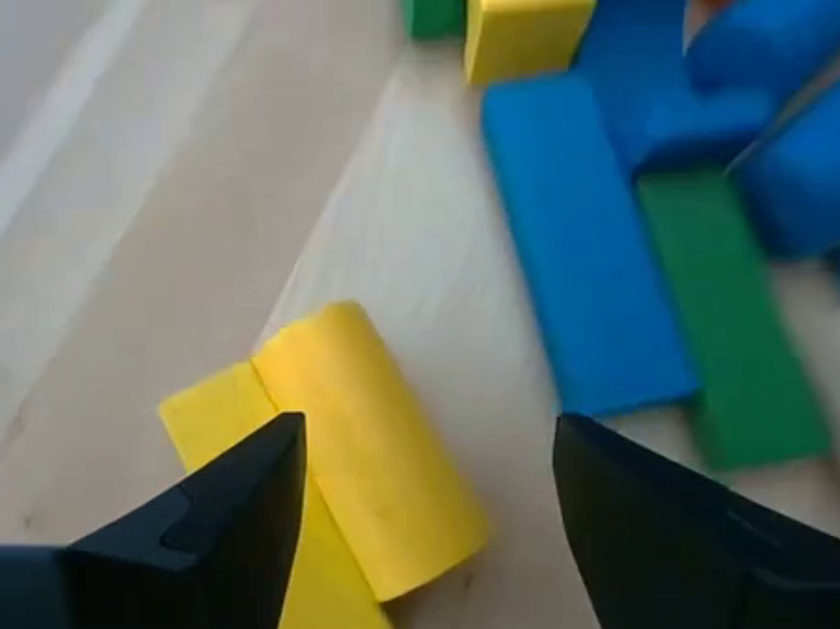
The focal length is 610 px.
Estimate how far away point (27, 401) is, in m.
0.159
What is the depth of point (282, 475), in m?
0.085
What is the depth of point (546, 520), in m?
0.147
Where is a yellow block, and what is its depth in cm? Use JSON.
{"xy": [526, 34], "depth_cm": 15.8}
